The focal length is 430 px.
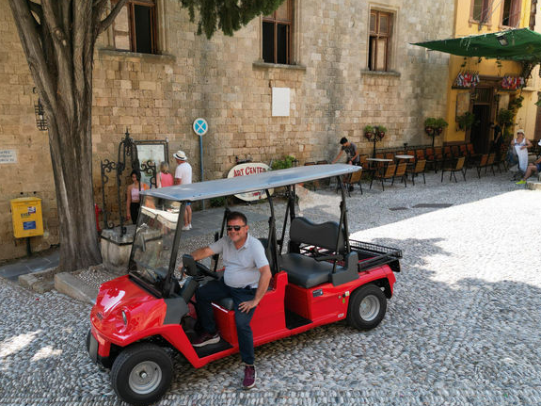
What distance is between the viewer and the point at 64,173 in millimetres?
6664

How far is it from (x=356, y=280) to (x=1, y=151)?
294 inches

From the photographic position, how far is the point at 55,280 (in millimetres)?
6620

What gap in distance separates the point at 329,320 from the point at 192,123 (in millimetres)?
7841

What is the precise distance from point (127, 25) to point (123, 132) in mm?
2459

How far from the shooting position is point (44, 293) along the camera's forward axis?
6.41m

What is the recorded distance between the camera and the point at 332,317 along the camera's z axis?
4400 mm

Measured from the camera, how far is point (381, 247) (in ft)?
16.8

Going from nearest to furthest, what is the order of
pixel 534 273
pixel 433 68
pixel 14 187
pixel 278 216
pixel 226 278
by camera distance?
1. pixel 226 278
2. pixel 278 216
3. pixel 534 273
4. pixel 14 187
5. pixel 433 68

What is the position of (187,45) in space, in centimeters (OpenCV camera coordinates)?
(-206, -391, 1070)

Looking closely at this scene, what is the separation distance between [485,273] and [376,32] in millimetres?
11271

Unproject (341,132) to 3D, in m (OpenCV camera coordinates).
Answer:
(2.33, -2.34, 14.51)

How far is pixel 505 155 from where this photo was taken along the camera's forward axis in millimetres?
18918

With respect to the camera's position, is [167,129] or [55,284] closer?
[55,284]

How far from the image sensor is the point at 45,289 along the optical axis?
256 inches

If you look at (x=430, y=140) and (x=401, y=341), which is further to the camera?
(x=430, y=140)

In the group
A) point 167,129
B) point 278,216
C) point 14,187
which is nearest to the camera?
point 278,216

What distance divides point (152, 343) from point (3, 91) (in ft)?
23.3

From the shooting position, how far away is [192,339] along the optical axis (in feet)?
12.4

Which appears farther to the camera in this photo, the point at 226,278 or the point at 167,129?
the point at 167,129

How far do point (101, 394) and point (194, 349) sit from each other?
34.8 inches

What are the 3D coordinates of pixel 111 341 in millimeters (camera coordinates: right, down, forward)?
(-1251, 1087, 3381)

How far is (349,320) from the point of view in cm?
458
